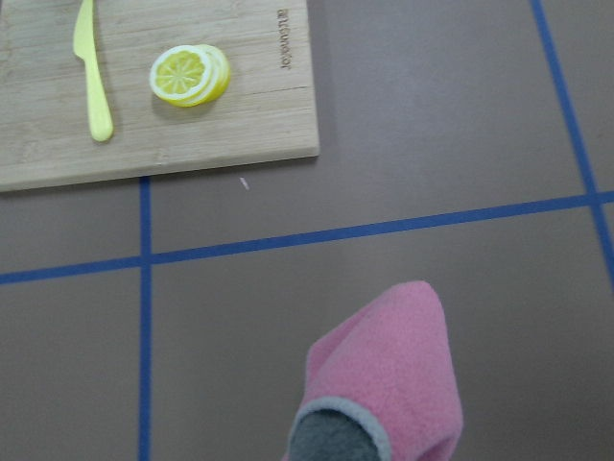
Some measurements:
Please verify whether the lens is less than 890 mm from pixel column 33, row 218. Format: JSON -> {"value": true}
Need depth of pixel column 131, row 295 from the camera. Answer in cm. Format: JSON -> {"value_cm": 39.5}
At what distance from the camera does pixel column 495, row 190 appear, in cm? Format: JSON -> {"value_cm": 38.9}
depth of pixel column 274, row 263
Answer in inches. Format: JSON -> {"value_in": 15.4}
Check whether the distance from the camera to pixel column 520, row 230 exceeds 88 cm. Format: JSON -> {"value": false}
